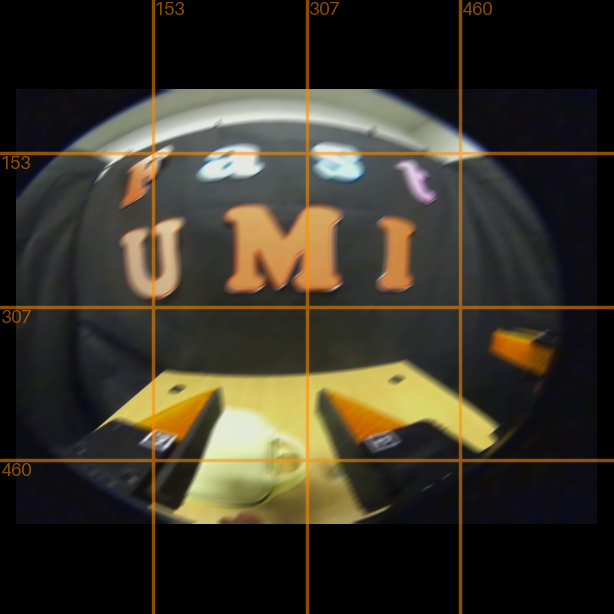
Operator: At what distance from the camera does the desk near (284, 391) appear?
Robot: ~63.3 cm
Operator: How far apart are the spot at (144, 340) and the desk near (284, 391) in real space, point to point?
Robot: ~58.0 cm
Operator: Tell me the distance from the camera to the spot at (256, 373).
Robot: ~69.5 cm
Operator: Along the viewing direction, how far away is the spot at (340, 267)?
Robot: ~63.0 cm
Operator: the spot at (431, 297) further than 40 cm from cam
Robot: yes
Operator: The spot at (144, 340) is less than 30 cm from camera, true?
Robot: no
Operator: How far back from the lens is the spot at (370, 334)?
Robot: ~72.3 cm
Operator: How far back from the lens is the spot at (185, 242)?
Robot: ~50.2 cm
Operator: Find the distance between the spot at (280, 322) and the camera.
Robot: ~65.5 cm
